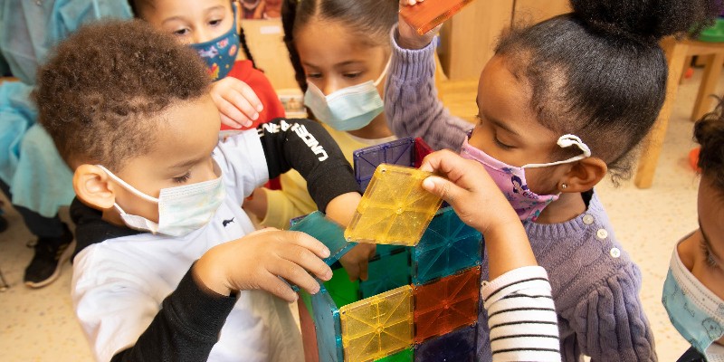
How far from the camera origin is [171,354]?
651mm

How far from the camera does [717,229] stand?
1.99 ft

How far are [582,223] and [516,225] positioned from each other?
0.25m

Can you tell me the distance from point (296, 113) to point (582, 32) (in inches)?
63.6

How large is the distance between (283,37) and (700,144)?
3.41 feet

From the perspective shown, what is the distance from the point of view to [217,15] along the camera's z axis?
129 centimetres

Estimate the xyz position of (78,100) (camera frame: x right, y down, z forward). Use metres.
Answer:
(-0.39, -0.11, 0.71)

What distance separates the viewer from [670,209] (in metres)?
2.04

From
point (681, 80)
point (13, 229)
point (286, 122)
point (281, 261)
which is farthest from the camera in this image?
point (681, 80)

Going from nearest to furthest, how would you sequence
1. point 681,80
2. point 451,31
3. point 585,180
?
point 585,180 → point 451,31 → point 681,80

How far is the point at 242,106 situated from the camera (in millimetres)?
1044

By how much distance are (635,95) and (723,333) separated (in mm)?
330

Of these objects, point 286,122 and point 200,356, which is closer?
point 200,356

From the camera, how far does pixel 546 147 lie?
751mm

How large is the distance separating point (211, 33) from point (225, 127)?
0.81ft

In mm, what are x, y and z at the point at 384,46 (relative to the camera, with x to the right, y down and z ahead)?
(54, -328, 1244)

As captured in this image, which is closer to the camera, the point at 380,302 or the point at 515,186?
the point at 380,302

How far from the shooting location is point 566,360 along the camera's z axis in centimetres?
93

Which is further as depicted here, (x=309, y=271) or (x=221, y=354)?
(x=221, y=354)

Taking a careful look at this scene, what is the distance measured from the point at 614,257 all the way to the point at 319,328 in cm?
47

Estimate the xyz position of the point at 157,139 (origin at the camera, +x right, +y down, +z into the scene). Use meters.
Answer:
(-0.30, -0.06, 0.74)

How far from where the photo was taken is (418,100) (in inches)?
42.8

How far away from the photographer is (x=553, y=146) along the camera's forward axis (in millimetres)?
749
